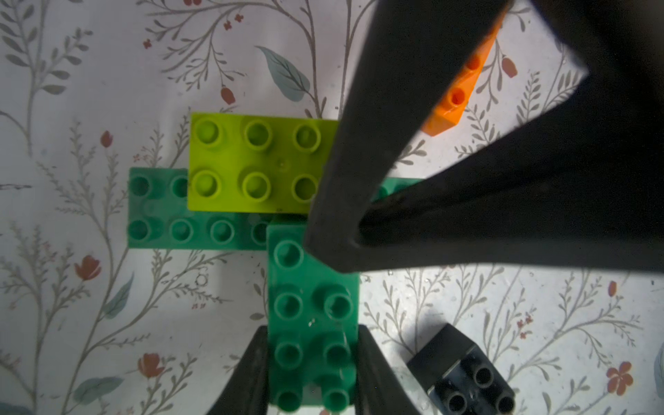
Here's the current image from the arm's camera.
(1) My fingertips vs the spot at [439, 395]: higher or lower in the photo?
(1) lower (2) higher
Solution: 2
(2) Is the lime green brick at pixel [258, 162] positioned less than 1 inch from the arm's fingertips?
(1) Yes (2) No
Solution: 2
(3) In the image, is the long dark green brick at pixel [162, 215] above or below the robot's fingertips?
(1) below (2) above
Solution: 2
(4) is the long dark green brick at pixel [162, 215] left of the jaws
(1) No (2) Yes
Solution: 2
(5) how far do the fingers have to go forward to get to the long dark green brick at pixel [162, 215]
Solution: 0.8 inches
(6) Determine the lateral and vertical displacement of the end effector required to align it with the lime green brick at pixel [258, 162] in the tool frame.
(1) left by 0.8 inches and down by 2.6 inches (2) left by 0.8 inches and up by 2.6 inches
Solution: 2
